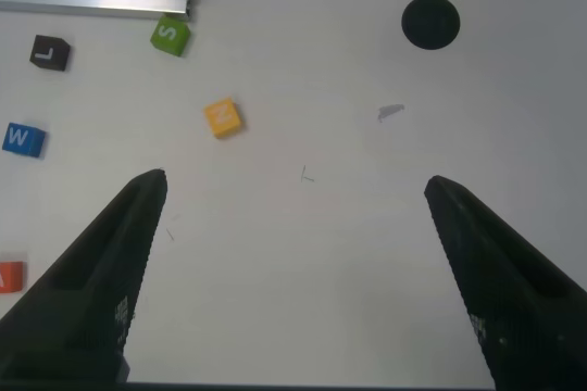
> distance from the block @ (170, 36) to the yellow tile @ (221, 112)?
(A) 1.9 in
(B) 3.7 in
B
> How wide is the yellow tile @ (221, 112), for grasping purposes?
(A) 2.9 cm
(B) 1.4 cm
A
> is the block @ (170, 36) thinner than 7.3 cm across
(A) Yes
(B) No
A
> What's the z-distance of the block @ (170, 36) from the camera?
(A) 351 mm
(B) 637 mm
A
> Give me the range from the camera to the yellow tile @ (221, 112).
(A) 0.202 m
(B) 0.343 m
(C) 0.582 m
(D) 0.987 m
B
